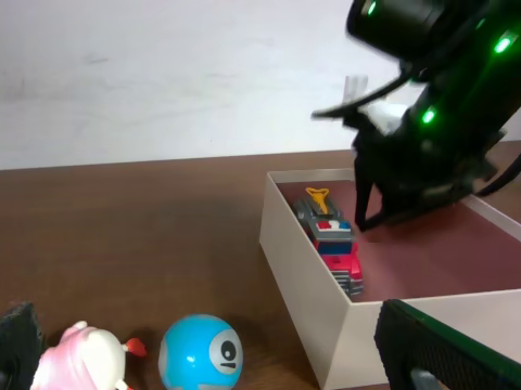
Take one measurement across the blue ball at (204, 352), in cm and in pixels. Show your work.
Real span ~ 5.5 cm
Endpoints: (160, 352), (242, 352)
Span in the image = 242 - 160 = 82 px
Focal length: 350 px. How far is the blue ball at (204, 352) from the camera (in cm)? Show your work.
Distance = focal length * real span / span in the image = 350 * 5.5 / 82 = 23.5 cm
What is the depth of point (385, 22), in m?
0.24
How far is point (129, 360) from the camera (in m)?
0.28
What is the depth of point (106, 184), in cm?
53.9
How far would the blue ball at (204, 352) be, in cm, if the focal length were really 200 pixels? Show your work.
Distance = focal length * real span / span in the image = 200 * 5.5 / 82 = 13.4 cm
